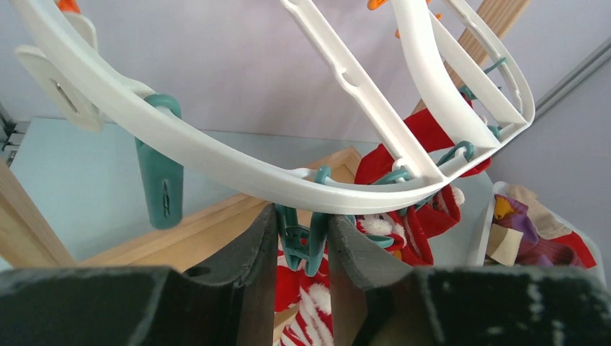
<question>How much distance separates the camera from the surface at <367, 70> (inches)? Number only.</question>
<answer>24.9</answer>
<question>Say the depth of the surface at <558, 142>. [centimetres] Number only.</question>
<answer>78.5</answer>
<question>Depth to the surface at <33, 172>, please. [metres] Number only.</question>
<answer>0.522</answer>
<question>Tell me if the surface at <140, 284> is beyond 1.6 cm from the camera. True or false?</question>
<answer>True</answer>
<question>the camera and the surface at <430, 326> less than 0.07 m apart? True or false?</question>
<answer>True</answer>
